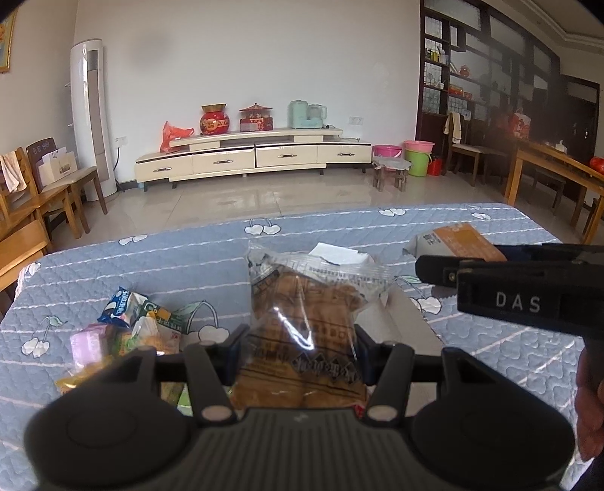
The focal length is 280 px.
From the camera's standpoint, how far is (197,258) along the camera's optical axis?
1.619ft

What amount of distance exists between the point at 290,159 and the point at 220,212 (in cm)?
95.6

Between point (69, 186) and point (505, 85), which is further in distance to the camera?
point (505, 85)

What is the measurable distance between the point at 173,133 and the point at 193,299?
264.8 cm

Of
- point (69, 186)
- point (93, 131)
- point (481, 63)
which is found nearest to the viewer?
point (69, 186)

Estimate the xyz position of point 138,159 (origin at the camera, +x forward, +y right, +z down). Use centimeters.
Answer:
(236.4, -158.4, -103.5)

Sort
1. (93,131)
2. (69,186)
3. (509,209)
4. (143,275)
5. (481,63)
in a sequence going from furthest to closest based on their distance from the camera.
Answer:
1. (481,63)
2. (93,131)
3. (69,186)
4. (509,209)
5. (143,275)

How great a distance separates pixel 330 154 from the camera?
2630mm

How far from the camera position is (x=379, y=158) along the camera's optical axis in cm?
228.1

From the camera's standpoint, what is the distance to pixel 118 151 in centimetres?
239.3

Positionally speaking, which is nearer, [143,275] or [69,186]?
[143,275]

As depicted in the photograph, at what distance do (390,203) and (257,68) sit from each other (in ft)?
5.90

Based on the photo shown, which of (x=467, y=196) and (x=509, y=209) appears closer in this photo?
(x=509, y=209)

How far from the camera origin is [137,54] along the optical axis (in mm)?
1899

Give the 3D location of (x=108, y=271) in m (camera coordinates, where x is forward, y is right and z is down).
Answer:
(0.462, -0.367, 0.013)

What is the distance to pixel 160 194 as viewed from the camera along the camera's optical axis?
95.40 inches

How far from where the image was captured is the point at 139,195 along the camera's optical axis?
2449mm

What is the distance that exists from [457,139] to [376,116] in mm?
1028

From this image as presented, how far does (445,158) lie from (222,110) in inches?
100.15

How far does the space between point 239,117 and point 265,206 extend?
1118 millimetres

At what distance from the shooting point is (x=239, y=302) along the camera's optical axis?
1.313ft

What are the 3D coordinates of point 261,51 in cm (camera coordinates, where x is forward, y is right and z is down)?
(216.3, -36.5, -203.6)

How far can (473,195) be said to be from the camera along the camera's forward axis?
96.64 inches
